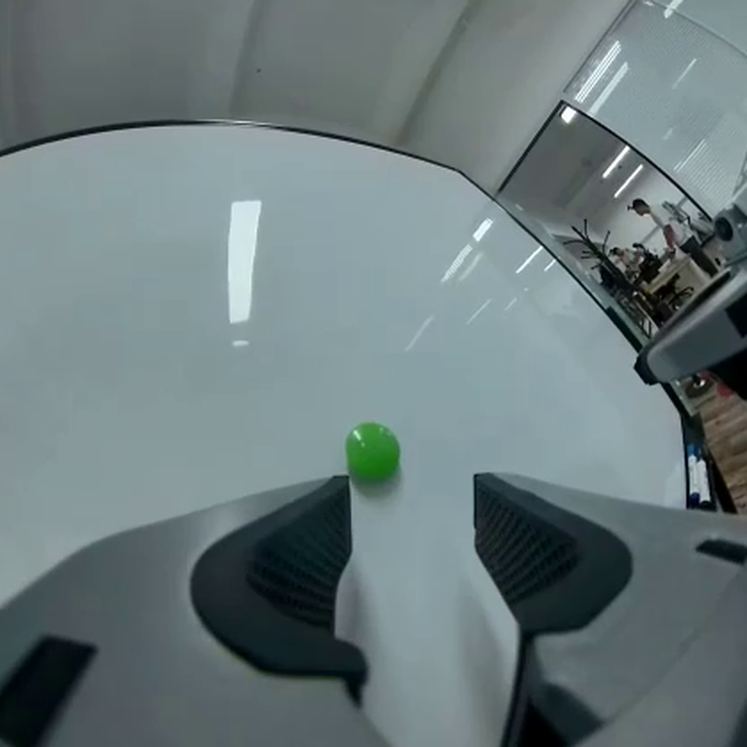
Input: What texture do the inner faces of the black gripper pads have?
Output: A raised grid pattern
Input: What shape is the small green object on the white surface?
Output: Round
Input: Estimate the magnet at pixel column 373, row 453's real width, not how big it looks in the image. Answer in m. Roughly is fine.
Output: Approximately 0.03m.
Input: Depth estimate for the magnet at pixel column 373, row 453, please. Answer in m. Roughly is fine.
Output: Close to 0.13m.
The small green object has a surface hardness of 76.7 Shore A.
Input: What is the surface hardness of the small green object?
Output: 76.7 Shore A
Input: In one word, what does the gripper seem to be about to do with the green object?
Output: Grasping
